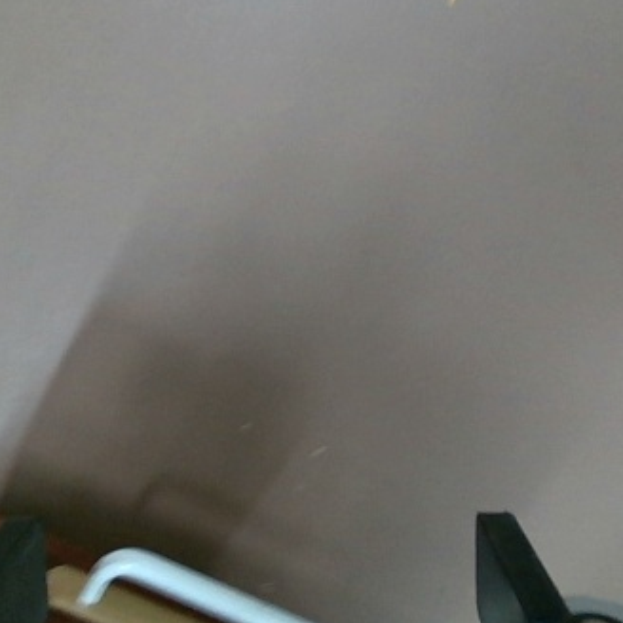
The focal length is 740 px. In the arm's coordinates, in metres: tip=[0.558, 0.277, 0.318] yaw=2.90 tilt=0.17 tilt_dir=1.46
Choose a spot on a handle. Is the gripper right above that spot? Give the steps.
Handle: at (141, 566)
Where the gripper would land: (275, 215)
Offset right in the image ≈ -0.069 m
Offset up in the image ≈ -0.147 m
Image right, in the arm's axes = (cos(yaw), sin(yaw)) = (cos(2.90), sin(2.90)) = (-0.971, 0.239)
Image up, in the arm's axes = (-sin(yaw), cos(yaw)) = (-0.239, -0.971)
Move = offset right * image right + offset up * image up = -0.069 * (-0.971, 0.239) + (-0.147) * (-0.239, -0.971) = (0.102, 0.126) m
Target = tip + move = (0.558, 0.277) + (0.102, 0.126) = (0.660, 0.403) m
Distance to move = sqrt(0.102^2 + 0.126^2) = 0.162 m
Lined up (within 0.02 m)? 0.162 >= 0.02, so no
